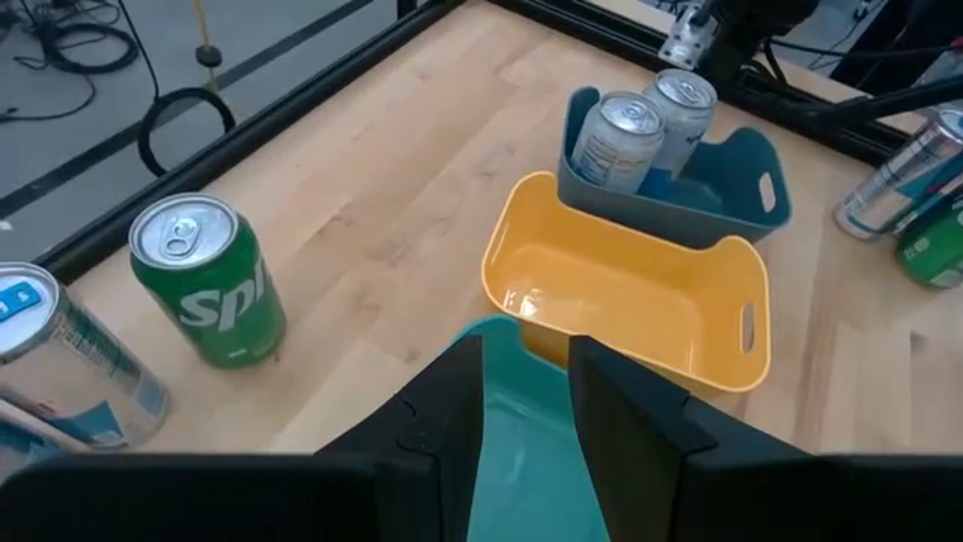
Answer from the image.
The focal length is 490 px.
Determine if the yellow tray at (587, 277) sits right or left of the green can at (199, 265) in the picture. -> Right.
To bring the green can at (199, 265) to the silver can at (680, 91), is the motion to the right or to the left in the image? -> Right.
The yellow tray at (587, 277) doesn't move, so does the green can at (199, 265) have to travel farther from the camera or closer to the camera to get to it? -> Farther.
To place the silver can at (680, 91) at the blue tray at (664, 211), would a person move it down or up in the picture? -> Down.
